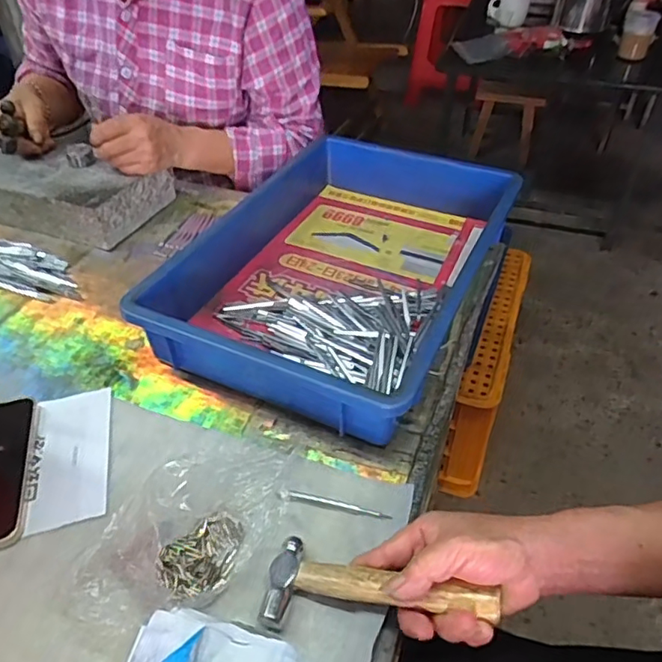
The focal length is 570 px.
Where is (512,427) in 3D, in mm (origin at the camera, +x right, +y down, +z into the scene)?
(363, 192, 1136)

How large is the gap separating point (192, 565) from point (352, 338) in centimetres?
24.9

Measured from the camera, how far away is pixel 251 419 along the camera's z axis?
520mm

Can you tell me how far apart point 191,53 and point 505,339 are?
0.67 m

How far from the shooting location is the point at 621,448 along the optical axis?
1089 mm

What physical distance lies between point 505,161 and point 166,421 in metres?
2.04

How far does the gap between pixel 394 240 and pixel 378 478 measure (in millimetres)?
344

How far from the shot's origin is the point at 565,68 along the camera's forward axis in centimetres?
123.4

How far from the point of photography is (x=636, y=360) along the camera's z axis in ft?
4.09

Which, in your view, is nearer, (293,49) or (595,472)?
(293,49)

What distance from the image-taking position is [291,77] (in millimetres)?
801

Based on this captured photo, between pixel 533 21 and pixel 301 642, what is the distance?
5.056 ft

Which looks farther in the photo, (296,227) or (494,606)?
(296,227)

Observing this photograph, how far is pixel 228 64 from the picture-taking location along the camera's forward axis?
0.77m

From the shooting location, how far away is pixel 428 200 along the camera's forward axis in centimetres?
76.1

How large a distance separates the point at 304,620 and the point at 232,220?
42.7 cm

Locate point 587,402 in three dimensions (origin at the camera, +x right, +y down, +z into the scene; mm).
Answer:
(529, 147, 1173)

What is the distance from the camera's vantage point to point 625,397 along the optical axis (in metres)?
1.18

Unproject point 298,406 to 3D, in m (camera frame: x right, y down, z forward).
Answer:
(-0.029, 0.067, 0.504)

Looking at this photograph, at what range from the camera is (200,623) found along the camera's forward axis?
344mm

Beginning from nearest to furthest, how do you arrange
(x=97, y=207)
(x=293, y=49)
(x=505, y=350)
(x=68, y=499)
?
(x=68, y=499), (x=97, y=207), (x=293, y=49), (x=505, y=350)

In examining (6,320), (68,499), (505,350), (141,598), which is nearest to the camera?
(141,598)

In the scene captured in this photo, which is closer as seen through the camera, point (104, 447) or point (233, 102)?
point (104, 447)
